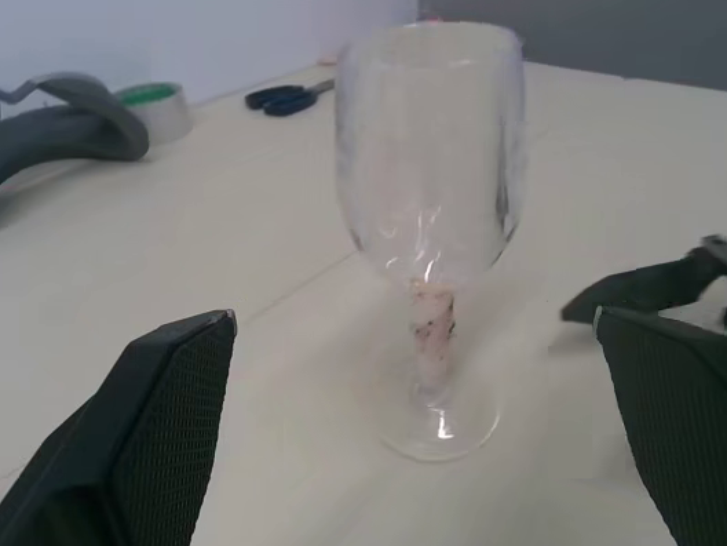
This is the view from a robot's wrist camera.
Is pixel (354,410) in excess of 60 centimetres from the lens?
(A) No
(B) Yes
(A) No
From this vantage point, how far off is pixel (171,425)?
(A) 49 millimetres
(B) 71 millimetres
(B) 71 millimetres
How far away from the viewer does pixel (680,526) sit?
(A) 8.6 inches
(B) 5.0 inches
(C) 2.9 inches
(C) 2.9 inches
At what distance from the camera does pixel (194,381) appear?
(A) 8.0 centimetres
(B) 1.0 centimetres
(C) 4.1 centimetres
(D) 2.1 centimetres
(A) 8.0 centimetres
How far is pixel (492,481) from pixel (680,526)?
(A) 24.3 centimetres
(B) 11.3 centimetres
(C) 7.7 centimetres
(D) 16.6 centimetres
(D) 16.6 centimetres
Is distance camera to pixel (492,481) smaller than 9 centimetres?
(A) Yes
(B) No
(B) No
